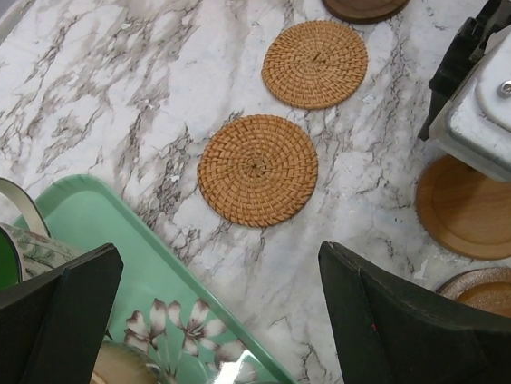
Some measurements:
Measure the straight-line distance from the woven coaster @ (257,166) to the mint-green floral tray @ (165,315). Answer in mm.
150
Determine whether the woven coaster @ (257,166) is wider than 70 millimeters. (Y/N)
Y
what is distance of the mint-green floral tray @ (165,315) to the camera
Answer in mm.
295
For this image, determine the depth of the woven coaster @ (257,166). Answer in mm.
317
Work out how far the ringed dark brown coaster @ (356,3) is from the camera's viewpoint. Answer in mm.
347
